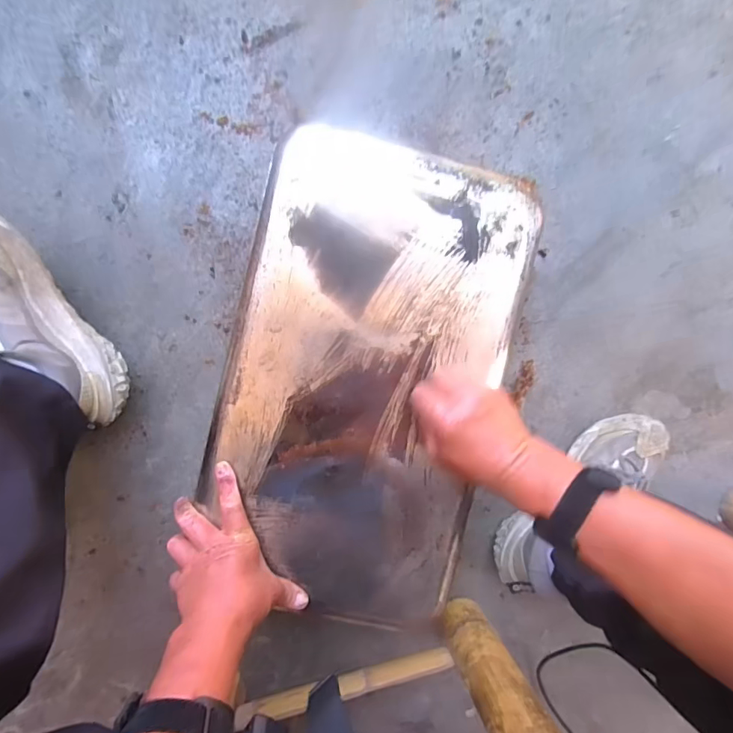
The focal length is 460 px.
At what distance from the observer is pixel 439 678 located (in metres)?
0.657

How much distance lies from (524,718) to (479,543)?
0.237m

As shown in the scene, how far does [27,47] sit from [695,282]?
3.057 ft

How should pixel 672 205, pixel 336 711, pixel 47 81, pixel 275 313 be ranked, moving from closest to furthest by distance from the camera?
pixel 336 711
pixel 275 313
pixel 47 81
pixel 672 205

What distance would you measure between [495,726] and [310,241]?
0.516 meters

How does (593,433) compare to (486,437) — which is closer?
(486,437)

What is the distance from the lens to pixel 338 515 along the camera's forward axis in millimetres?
476

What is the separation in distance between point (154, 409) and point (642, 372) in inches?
27.23

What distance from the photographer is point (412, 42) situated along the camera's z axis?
62.0 cm

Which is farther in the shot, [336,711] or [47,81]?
[47,81]

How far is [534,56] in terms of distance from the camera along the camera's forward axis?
2.105 feet

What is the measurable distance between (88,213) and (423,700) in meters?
0.804

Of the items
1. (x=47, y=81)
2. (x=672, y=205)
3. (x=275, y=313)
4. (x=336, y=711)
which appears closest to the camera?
(x=336, y=711)

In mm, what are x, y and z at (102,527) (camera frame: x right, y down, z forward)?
(-369, 225, 633)

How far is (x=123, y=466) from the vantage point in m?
0.622

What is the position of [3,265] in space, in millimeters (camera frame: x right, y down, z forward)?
(-381, -105, 484)

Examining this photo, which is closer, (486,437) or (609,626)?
(486,437)

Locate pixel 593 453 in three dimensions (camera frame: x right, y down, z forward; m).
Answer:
(0.301, 0.116, 0.609)

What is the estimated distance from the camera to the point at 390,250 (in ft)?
1.529

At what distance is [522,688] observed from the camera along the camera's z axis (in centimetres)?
47.7

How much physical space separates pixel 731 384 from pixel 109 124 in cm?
93.4

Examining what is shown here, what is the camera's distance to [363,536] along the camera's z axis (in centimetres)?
47.6

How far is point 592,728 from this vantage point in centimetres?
66.2
